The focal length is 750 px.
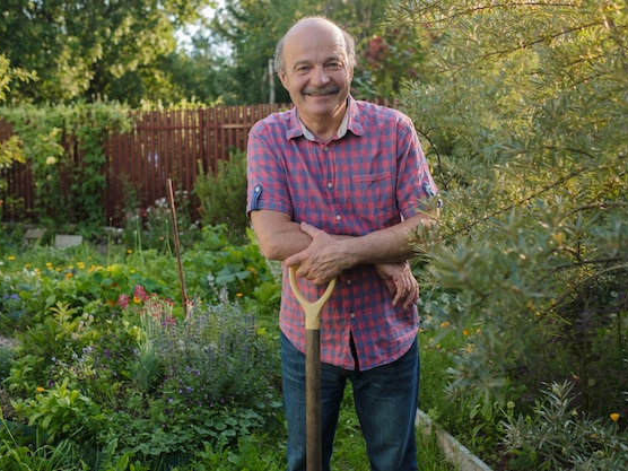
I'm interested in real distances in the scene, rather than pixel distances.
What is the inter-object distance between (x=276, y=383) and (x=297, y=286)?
6.36ft

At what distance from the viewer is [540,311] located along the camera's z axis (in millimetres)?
1576

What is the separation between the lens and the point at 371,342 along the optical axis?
227 centimetres

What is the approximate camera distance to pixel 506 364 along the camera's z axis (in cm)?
136

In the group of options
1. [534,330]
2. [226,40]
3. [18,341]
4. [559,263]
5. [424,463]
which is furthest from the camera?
[226,40]

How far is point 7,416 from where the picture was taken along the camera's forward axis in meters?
3.50

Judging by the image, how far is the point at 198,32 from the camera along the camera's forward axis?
91.8ft

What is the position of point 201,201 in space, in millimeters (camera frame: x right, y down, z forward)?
(-1405, -424, 9375)

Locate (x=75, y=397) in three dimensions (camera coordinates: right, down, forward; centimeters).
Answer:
(-105, 71, 328)

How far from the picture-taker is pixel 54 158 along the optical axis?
1028cm

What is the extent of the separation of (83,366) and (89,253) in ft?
14.7

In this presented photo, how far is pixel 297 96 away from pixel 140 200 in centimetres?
879

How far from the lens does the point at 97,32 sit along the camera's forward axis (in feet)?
62.6

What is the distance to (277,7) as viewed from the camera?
64.6 ft

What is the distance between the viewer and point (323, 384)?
2.33 metres

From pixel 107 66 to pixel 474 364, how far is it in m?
21.0

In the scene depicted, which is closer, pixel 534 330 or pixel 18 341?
pixel 534 330

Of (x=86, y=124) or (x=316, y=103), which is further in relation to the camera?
(x=86, y=124)

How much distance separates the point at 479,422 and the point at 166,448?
142 cm

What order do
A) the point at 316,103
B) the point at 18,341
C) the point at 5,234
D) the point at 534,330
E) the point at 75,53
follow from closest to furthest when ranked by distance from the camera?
the point at 534,330
the point at 316,103
the point at 18,341
the point at 5,234
the point at 75,53

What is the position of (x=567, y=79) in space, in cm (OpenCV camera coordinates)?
(56, -34, 167)

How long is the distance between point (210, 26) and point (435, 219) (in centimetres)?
2683
